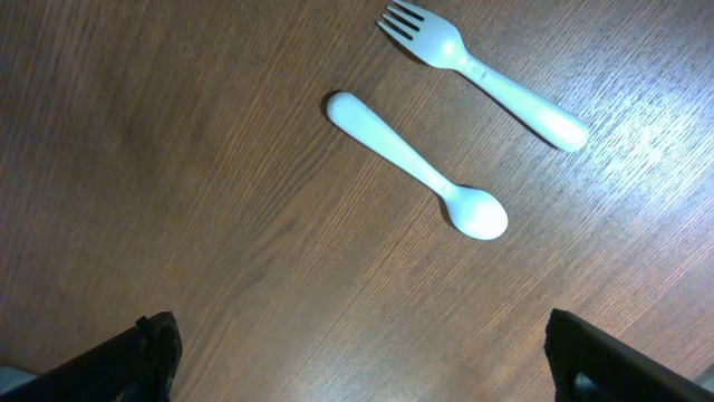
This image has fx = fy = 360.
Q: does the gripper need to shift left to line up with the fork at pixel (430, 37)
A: No.
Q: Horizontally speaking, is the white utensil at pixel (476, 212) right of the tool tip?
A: Yes.
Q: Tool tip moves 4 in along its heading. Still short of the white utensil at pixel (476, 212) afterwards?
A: Yes.
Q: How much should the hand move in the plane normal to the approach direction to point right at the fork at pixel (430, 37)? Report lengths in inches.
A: right by 1.8, up by 2.7
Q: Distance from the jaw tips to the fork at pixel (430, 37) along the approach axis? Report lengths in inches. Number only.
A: 6.6
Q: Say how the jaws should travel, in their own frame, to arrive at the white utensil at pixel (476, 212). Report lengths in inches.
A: right by 3.4, down by 1.8, forward by 6.3
